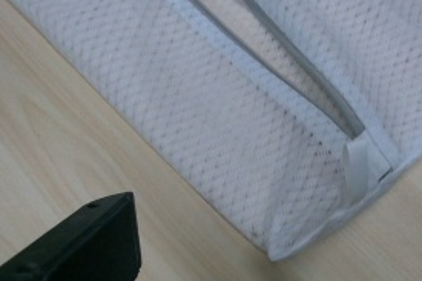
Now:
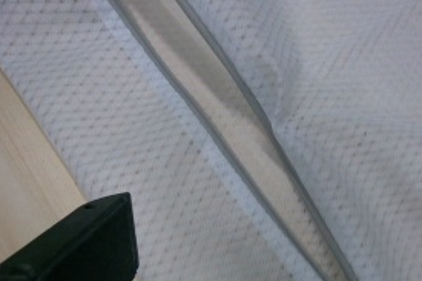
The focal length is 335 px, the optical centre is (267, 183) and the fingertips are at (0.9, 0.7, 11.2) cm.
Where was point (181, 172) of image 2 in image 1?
[149, 16]
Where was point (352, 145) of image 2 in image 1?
out of view
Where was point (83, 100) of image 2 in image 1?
out of view
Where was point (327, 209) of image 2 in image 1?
[291, 31]
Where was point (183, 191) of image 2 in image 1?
[154, 34]
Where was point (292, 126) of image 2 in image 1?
out of view
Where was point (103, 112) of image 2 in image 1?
out of view
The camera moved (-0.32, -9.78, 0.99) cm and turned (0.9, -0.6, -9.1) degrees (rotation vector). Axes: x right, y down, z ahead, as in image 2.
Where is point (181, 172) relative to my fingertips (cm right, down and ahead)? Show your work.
In image 1: (149, 16)
Lens distortion: small
Corrected for the turn = (149, 16) rotated by (-0.9, 0.6, 9.1) degrees = (181, 7)
Shift in y = 7 - 172 = -165 px
Pixels from centre = 7 - 183 = -176 px
Depth = (focal length · move down - pixels from centre · move ahead) / shift = (335 · (-9.78) - (-176) · 0.99) / (-165) = (-3276.3 - (-174.24)) / (-165) = -3102.06 / (-165) = 18.8 cm
Right of the camera = (x - centre x) · depth / focal length = (181 - 267) · 18.8 / 335 = -4.8 cm
Down from the camera = (y - centre y) · depth / focal length = (172 - 183) · 18.8 / 335 = -0.6 cm
Offset = (right, down, depth) - fingertips = (-4.8, -0.6, 18.8) - (0.9, 0.7, 11.2) = (-5.7, -1.3, 7.6) cm
Would the fingertips close on that exact spot? no
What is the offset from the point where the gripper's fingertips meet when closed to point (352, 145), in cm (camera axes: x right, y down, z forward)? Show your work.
In image 1: out of view, so can't triangulate
Depth ≈ 20.2 cm
Right of the camera = (x - centre x) · depth / focal length = (352 - 267) · 20.2 / 335 = 5.1 cm
Down from the camera = (y - centre y) · depth / focal length = (145 - 183) · 20.2 / 335 = -2.3 cm
Offset = (right, down, depth) - fingertips = (5.1, -2.3, 20.2) - (0.9, 0.7, 11.2) = (4.2, -3.0, 9.0) cm
Would the fingertips close on that exact spot? no
